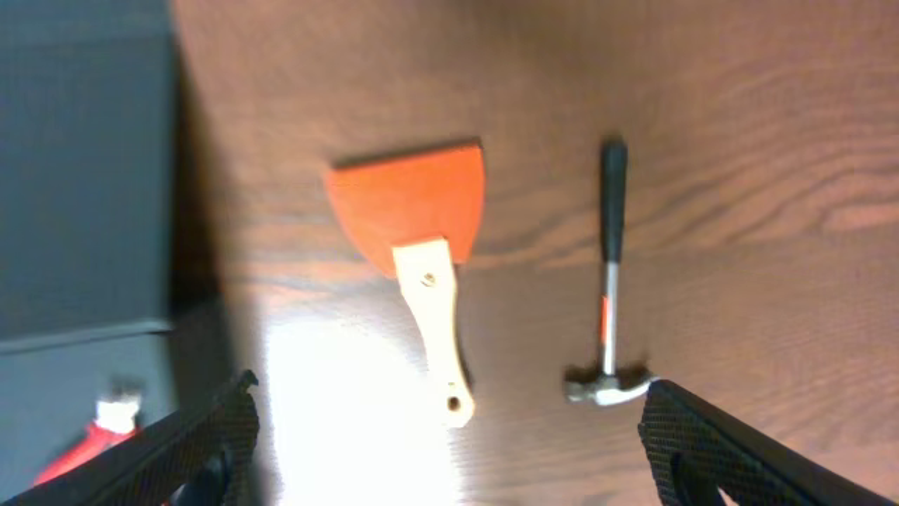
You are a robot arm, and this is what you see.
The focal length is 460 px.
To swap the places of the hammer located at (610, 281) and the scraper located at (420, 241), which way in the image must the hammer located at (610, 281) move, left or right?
left
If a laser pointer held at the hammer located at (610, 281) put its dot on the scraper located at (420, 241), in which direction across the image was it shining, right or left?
left
